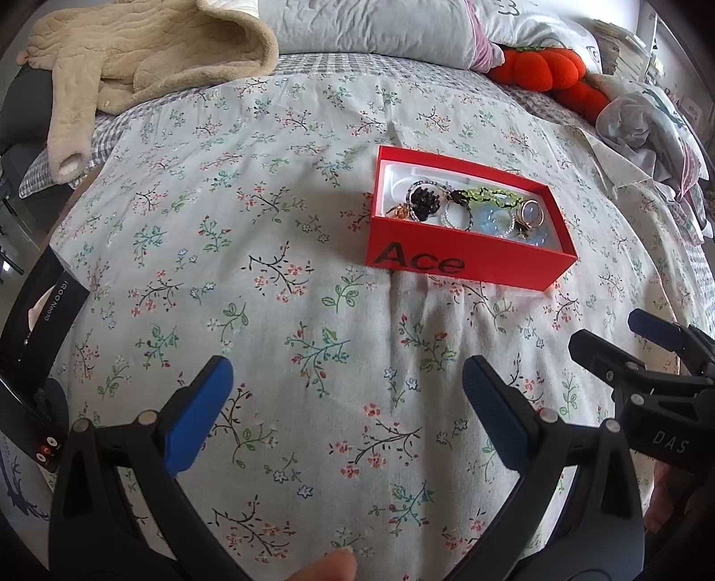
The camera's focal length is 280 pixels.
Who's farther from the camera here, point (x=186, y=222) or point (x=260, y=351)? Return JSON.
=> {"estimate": "point (x=186, y=222)"}
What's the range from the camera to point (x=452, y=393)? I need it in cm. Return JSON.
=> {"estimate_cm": 17.0}
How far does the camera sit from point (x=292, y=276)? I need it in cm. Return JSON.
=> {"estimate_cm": 22.0}
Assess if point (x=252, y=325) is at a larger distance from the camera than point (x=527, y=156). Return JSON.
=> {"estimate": false}
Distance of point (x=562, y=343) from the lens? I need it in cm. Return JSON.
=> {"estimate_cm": 18.5}
